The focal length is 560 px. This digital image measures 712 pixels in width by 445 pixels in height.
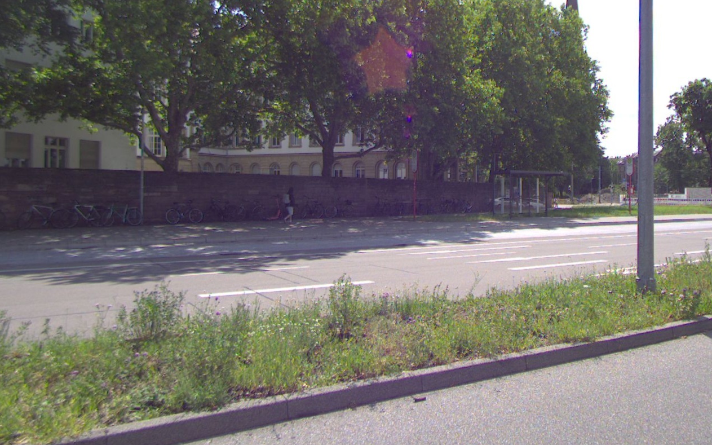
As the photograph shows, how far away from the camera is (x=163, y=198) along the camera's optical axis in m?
25.0

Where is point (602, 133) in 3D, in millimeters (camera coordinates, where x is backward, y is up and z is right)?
(-57103, 9120, 26553)

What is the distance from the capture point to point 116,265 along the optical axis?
12.7 meters

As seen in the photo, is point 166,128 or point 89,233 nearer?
point 89,233

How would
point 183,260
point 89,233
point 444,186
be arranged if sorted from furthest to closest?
point 444,186
point 89,233
point 183,260

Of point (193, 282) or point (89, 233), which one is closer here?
point (193, 282)

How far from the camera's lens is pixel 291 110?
36.2 metres

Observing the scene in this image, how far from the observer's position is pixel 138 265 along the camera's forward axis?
1292 cm

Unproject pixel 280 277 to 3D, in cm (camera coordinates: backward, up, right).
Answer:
(-1022, -94, -133)

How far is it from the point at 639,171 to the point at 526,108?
109 feet

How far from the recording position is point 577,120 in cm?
4777

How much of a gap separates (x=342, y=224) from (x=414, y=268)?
39.9 ft

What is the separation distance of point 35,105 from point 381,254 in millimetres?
15361

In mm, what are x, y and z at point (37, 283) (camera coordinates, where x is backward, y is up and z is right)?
(-10167, -991, -5417)

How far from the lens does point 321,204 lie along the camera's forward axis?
100ft

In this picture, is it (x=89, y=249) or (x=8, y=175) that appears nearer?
(x=89, y=249)

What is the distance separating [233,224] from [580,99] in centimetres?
3383

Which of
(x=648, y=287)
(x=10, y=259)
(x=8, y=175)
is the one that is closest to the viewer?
(x=648, y=287)

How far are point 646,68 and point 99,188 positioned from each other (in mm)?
21670

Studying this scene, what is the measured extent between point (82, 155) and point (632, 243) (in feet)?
107

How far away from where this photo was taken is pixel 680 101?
46571mm

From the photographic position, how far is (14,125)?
29.4 metres

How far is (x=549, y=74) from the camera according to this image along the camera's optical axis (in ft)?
129
